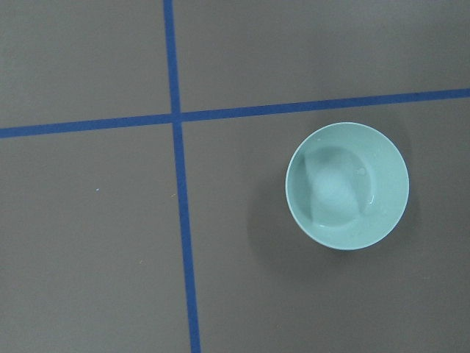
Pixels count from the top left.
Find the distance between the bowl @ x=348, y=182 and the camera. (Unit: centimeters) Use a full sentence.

Seen from the camera, the bowl @ x=348, y=182 lies at a depth of 33.9 centimeters.

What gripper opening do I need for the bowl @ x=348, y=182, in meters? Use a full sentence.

To fit around the bowl @ x=348, y=182, the fingers should spread 0.117 meters.

